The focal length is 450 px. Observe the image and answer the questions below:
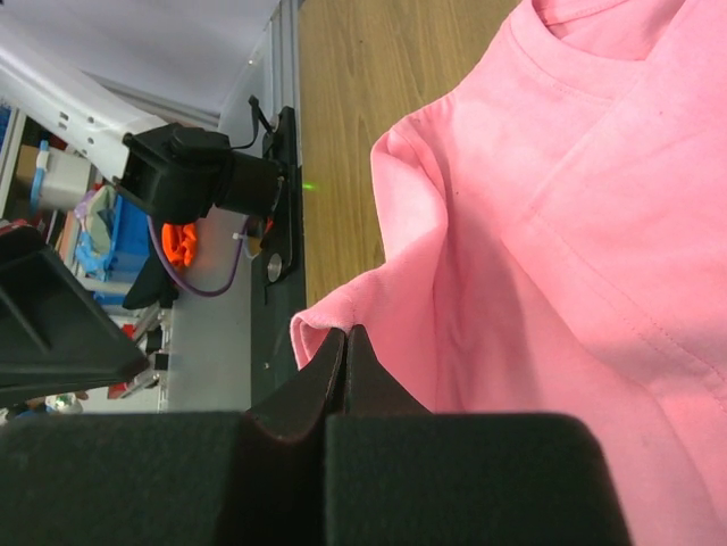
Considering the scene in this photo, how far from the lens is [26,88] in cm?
38.3

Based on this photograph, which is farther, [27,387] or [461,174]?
[461,174]

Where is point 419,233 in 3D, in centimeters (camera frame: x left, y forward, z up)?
(-2.8, 23.4, 2.2)

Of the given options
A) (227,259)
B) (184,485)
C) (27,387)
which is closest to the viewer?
(184,485)

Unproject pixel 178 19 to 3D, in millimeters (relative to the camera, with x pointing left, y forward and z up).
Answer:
(250, 593, 342)

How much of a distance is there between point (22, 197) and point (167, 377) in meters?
1.35

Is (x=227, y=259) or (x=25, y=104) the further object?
(x=227, y=259)

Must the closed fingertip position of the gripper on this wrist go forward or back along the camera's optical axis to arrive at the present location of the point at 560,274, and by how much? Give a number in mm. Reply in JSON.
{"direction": "forward", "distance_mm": 49}

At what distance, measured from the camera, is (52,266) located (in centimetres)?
19.3

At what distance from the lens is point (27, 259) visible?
0.19 m

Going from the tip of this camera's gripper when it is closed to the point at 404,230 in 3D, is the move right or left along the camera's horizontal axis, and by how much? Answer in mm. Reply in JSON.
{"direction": "right", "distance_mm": 26}

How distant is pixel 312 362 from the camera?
0.362ft

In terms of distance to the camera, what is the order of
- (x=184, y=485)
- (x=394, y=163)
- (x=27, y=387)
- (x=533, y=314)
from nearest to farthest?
(x=184, y=485)
(x=27, y=387)
(x=533, y=314)
(x=394, y=163)

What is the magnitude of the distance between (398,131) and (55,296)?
197 millimetres

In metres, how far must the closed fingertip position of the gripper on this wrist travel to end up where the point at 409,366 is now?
0.07

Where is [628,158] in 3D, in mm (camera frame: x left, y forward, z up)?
(-109, 184, 49)

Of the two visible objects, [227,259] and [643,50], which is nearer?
[643,50]

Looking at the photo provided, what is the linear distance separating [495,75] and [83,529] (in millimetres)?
266

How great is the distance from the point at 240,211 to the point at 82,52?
418 millimetres

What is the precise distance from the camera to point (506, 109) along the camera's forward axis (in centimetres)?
24.1

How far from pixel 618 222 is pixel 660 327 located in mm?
50

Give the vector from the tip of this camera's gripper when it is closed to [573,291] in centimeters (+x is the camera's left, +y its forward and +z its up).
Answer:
(-9.3, 4.1, 1.3)

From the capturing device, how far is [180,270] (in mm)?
760

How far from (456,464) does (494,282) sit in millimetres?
213

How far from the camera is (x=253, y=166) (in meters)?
0.43

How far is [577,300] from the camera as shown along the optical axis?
186 millimetres

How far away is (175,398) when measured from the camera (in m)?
0.73
